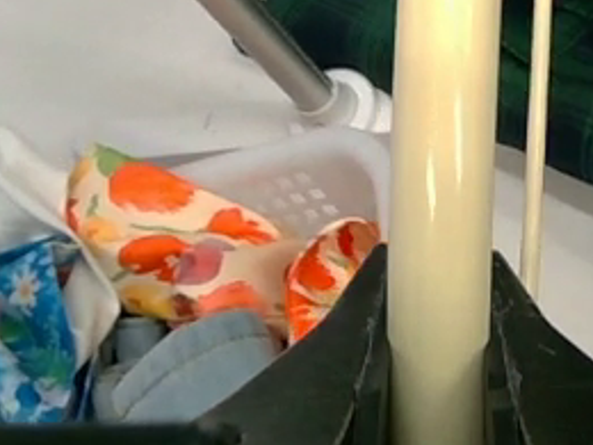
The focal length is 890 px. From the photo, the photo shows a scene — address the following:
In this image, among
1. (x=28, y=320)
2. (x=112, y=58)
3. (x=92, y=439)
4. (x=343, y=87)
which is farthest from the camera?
(x=112, y=58)

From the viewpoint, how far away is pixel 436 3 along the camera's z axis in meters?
0.104

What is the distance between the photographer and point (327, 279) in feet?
1.256

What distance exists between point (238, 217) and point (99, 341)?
82 mm

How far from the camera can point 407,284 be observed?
10.6 cm

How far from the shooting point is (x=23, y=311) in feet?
1.385

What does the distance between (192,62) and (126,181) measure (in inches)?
7.83

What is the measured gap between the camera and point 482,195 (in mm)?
106

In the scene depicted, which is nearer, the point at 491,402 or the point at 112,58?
the point at 491,402

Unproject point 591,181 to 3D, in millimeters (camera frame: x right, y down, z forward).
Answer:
(141, -19, 411)

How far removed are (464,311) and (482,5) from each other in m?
0.037

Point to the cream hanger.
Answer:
(455, 17)

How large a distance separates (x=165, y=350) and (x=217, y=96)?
269mm

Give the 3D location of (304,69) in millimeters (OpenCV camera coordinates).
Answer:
(5, -81, 471)

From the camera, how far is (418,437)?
104 mm

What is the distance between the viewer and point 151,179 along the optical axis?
17.25 inches

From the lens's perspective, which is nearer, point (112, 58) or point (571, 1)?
point (571, 1)

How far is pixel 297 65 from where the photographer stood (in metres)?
0.465
